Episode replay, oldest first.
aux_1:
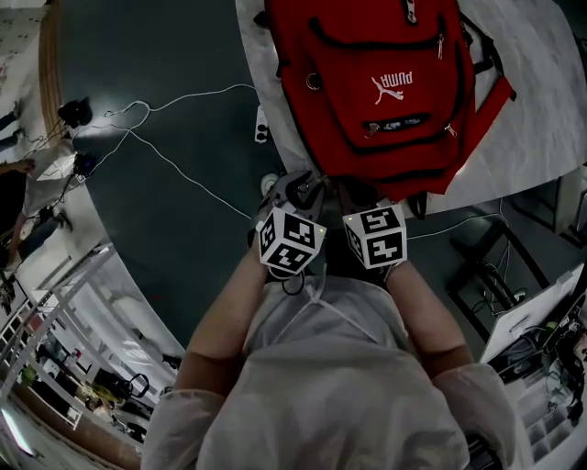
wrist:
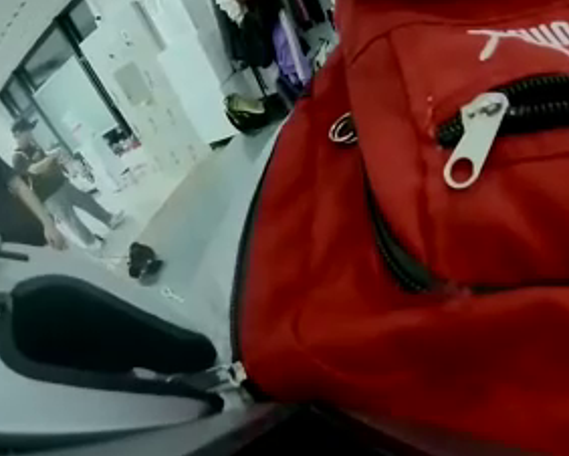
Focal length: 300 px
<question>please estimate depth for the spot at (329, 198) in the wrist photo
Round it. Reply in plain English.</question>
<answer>About 17 centimetres.</answer>
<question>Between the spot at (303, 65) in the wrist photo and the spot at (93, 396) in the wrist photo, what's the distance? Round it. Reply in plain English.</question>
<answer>Just about 258 centimetres.</answer>
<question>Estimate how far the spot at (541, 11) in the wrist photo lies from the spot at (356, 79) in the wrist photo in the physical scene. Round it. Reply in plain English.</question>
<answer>They're about 12 centimetres apart.</answer>
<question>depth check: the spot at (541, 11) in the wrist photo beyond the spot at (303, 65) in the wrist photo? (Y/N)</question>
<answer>N</answer>
